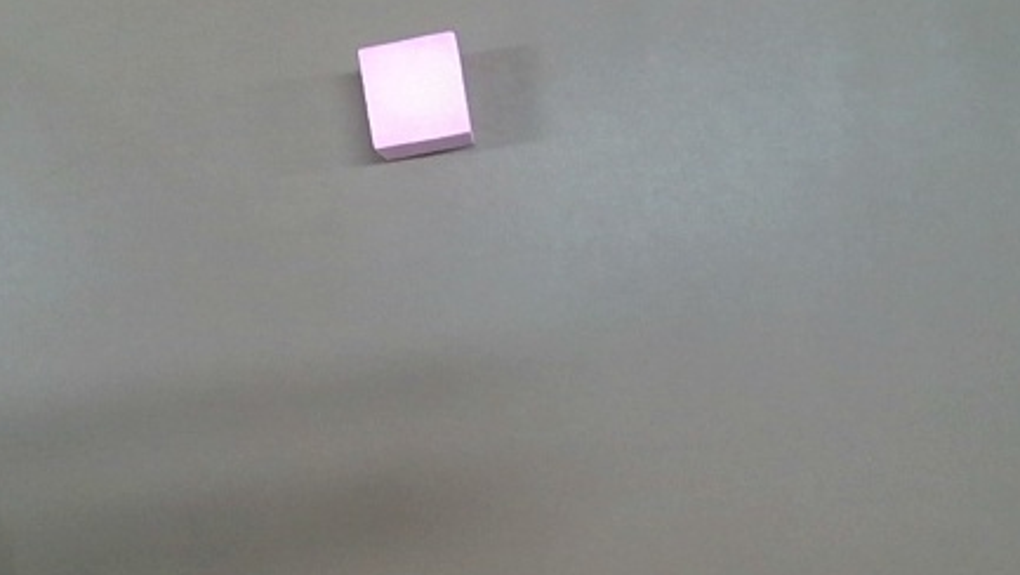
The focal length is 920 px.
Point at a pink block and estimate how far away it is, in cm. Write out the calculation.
Position in the image: (411, 76)
Opposite edges: (406, 40), (425, 152)
Apparent span = √((425 − 406)² + (152 − 40)²) = 114 px
Real span ≈ 6.7 cm
Depth = focal length × real span ÷ apparent span = 920 × 6.7 ÷ 114 = 54.1 cm
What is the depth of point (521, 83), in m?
0.603
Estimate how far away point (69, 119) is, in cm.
62.2
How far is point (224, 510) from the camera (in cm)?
64.0
